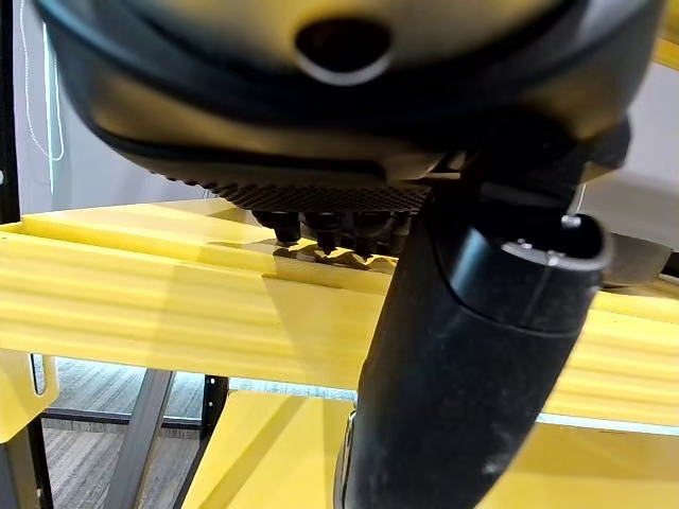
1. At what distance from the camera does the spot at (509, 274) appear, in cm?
6.4 cm
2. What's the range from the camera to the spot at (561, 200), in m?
0.065 m
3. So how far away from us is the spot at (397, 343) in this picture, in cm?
8.4 cm
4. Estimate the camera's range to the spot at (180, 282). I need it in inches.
4.6 in
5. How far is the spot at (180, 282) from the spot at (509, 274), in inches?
4.3 in
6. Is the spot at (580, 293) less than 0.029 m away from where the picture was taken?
no
